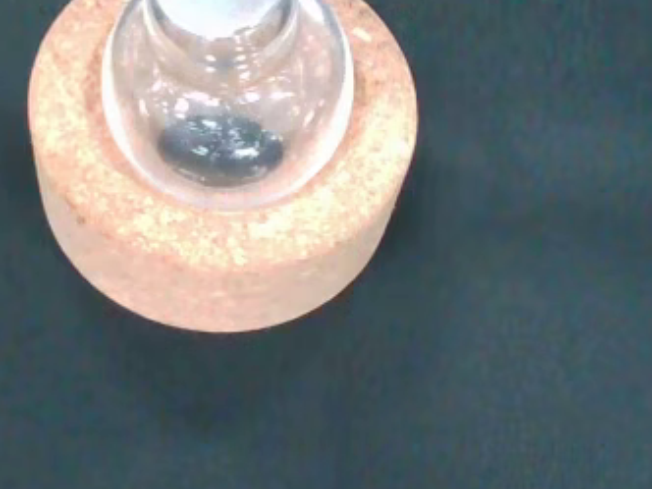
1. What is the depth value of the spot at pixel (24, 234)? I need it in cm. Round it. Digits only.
25
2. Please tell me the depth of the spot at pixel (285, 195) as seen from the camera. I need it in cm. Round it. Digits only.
23
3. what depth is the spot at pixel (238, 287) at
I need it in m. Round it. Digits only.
0.23
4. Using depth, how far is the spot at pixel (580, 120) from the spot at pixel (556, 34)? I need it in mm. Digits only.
25
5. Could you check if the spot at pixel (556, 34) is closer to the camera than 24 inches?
yes
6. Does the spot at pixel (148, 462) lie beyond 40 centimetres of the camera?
no
